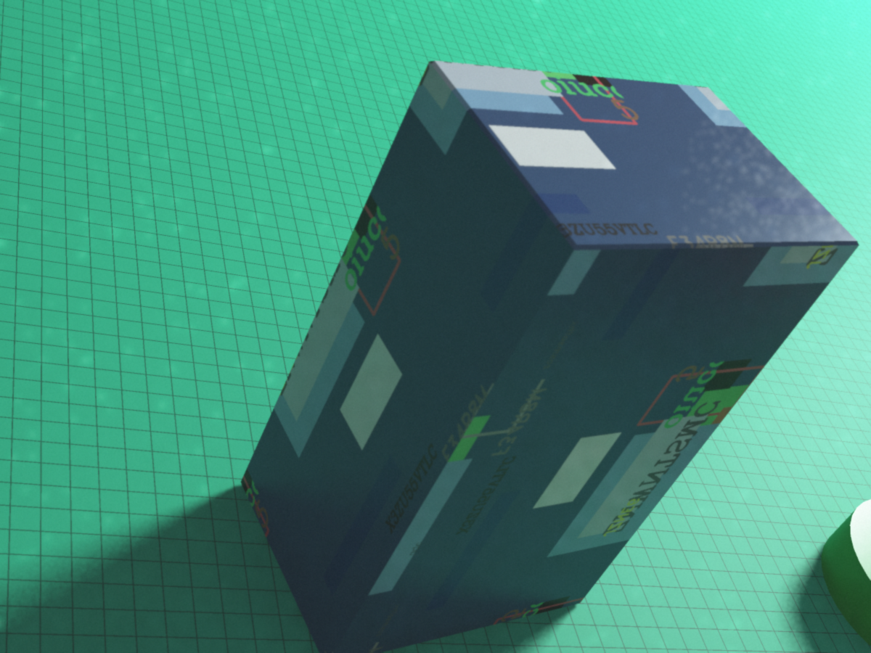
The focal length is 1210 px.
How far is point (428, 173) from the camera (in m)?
0.284
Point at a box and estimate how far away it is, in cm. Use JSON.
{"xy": [525, 347], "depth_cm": 26.3}
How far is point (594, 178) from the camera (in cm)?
26.9
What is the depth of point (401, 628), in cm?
34.0
